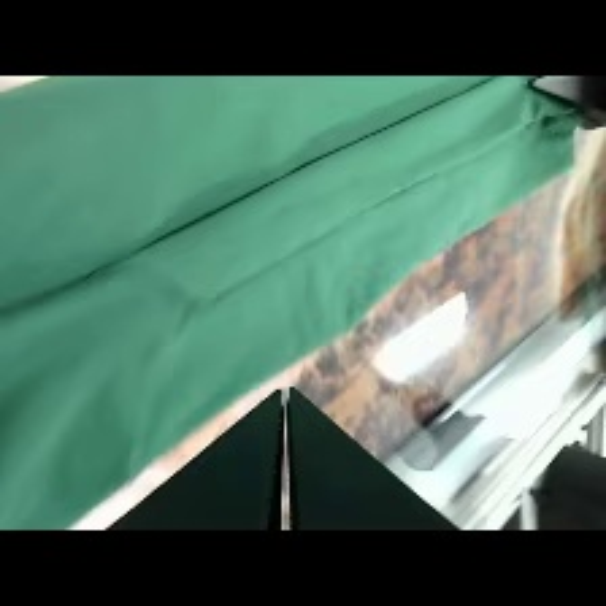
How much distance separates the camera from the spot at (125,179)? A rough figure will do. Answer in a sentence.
The spot at (125,179) has a depth from the camera of 291 millimeters.
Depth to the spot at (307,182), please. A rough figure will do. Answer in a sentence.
The spot at (307,182) appears at a camera distance of 372 millimeters.
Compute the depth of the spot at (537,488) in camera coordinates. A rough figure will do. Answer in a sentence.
The camera is separated from the spot at (537,488) by 662 millimeters.
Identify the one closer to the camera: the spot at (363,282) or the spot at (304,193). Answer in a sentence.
Between the spot at (363,282) and the spot at (304,193), the one that comes first in depth is the spot at (304,193).
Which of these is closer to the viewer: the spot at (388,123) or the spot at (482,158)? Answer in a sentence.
Between the spot at (388,123) and the spot at (482,158), the lens is nearest to the spot at (388,123).
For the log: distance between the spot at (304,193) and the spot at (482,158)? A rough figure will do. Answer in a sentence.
The distance from the spot at (304,193) to the spot at (482,158) is 208 millimeters.
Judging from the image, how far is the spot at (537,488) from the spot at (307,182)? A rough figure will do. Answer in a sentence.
A string stretched from the spot at (537,488) to the spot at (307,182) would measure 457 millimeters.
